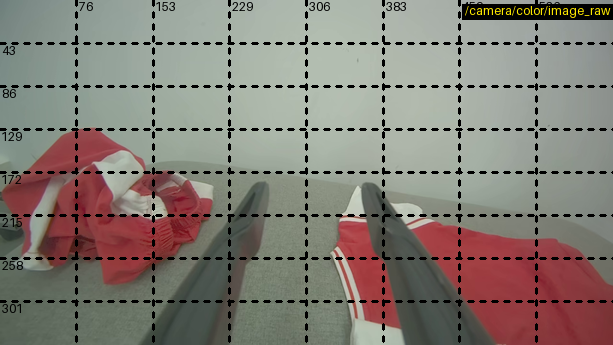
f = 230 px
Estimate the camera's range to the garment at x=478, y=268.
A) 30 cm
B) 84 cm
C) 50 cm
A
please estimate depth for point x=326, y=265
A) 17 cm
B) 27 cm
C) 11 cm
B
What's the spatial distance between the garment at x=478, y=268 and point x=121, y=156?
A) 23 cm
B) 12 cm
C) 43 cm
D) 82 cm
C
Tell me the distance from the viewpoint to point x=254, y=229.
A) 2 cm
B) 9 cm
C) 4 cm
B
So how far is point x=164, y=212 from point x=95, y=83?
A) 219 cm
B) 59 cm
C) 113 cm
B
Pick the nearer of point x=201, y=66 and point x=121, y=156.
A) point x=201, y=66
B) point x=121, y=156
B
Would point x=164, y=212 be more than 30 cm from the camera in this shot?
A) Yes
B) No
B
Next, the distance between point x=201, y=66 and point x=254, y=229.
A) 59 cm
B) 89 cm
A
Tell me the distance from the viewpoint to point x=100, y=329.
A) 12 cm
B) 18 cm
B
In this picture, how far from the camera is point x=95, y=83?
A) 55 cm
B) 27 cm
A
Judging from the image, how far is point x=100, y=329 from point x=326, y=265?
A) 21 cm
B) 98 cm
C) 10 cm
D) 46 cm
A
